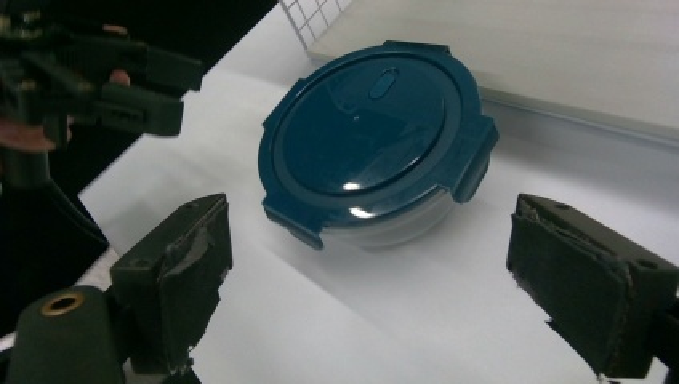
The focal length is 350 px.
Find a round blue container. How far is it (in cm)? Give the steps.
Location: (372, 152)
Edges: (262, 202), (480, 98)
Span in pixels = √((480 − 262)² + (202 − 98)²) = 242 px
True span ≈ 14.2 cm
Depth = focal length × true span ÷ span in pixels = 350 × 14.2 ÷ 242 = 20.5 cm
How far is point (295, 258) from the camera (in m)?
0.27
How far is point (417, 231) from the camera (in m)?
0.22
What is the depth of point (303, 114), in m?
0.24
